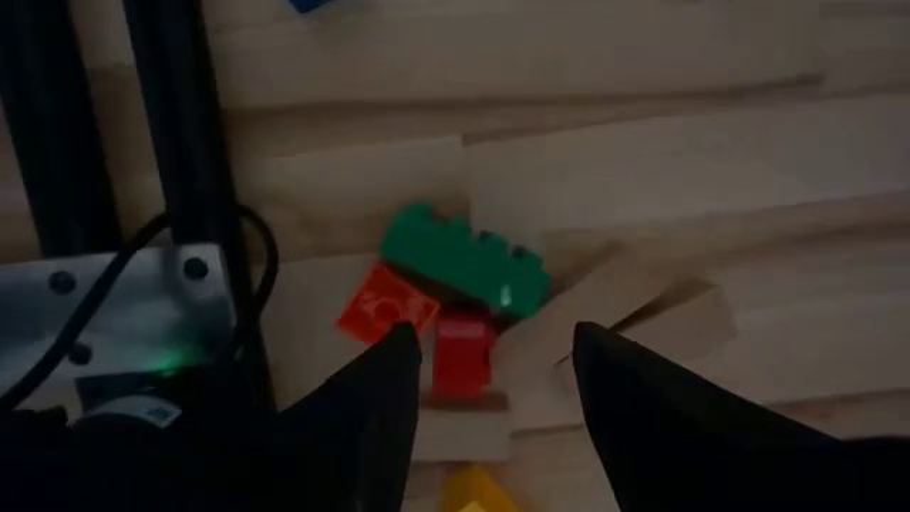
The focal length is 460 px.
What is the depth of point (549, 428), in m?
0.223
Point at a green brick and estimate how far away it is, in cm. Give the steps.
Pixel: (494, 270)
Opposite edges: (393, 225), (545, 293)
Apparent size = √((545 − 393)² + (293 − 225)²) = 167 px
Real size ≈ 6.4 cm
Depth = focal length × real size / apparent size = 460 × 6.4 / 167 = 17.6 cm
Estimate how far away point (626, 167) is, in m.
0.201
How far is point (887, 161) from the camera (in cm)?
19.9
